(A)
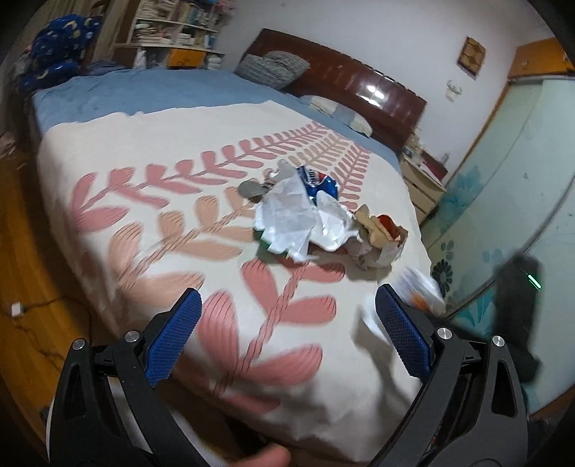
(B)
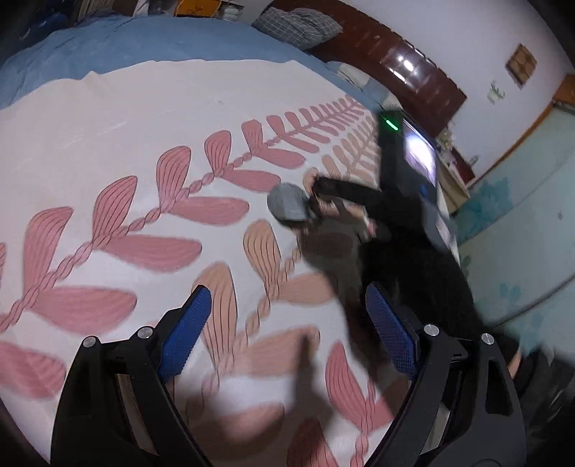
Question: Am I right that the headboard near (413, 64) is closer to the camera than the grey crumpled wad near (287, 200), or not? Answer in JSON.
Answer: {"estimate": false}

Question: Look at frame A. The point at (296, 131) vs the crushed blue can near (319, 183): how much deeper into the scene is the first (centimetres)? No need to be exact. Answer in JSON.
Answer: {"estimate_cm": 40}

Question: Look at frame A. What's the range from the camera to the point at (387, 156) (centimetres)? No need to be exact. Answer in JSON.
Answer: {"estimate_cm": 134}

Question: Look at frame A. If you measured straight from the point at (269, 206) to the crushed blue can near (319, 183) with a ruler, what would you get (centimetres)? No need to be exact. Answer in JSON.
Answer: {"estimate_cm": 15}

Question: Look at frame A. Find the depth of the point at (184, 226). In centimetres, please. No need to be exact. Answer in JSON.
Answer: {"estimate_cm": 23}

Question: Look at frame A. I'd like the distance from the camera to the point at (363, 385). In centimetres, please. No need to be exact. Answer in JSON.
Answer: {"estimate_cm": 16}

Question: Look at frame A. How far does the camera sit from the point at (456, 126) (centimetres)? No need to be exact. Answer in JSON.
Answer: {"estimate_cm": 148}

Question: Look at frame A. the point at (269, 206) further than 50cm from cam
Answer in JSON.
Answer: {"estimate": false}

